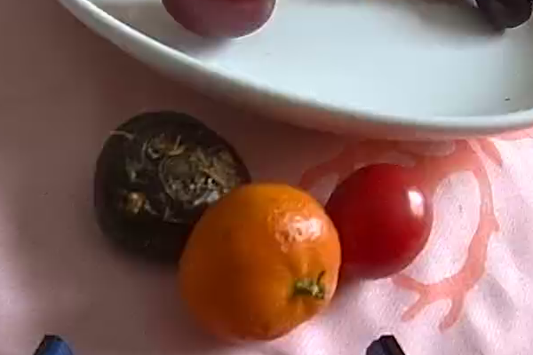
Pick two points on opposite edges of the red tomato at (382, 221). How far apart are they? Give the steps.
Actual size ≈ 2.9 cm
Edges: (368, 164), (395, 274)
Size in pixels = √((395 − 368)² + (274 − 164)²) = 113 px
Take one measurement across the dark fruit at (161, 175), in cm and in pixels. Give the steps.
Actual size ≈ 3.9 cm
Edges: (106, 238), (206, 126)
Size in pixels = √((206 − 106)² + (238 − 126)²) = 150 px
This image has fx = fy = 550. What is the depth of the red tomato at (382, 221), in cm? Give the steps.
Distance = focal length × actual size ÷ size in pixels = 550 × 2.9 ÷ 113 = 14.1 cm
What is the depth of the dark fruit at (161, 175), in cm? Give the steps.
Distance = focal length × actual size ÷ size in pixels = 550 × 3.9 ÷ 150 = 14.3 cm
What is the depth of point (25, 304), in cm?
13.6
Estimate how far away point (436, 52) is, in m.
0.193
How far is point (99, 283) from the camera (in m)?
0.141
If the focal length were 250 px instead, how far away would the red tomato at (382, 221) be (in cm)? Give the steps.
Distance = focal length × actual size ÷ size in pixels = 250 × 2.9 ÷ 113 = 6.4 cm
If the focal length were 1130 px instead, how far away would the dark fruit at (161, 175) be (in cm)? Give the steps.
Distance = focal length × actual size ÷ size in pixels = 1130 × 3.9 ÷ 150 = 29.4 cm
